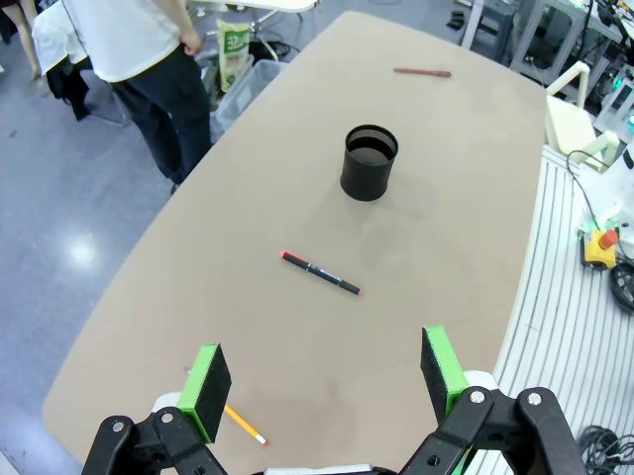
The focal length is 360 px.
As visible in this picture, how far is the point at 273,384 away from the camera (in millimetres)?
473

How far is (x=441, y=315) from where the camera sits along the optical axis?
1.706 feet

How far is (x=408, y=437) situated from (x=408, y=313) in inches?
7.27

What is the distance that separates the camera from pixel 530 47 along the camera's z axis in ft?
6.562

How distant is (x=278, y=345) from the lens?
0.497 metres

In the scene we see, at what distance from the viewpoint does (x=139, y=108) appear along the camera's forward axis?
1157 mm

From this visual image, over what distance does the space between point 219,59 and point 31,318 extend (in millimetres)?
1712

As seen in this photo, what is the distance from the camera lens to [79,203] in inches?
66.07

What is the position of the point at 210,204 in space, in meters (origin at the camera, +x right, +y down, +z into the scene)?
(-0.190, -0.071, 0.594)

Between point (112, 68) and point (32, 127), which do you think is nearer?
point (112, 68)

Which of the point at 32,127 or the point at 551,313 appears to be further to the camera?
the point at 32,127

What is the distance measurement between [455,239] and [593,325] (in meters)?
0.448

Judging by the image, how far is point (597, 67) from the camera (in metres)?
1.672

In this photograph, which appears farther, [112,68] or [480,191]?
[112,68]

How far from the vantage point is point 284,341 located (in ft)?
1.638

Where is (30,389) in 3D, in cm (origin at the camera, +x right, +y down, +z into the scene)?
(-143.1, 70.6, 124.0)

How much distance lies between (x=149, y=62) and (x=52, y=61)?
3.699 feet

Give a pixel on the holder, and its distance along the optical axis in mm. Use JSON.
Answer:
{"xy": [369, 162], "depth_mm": 573}
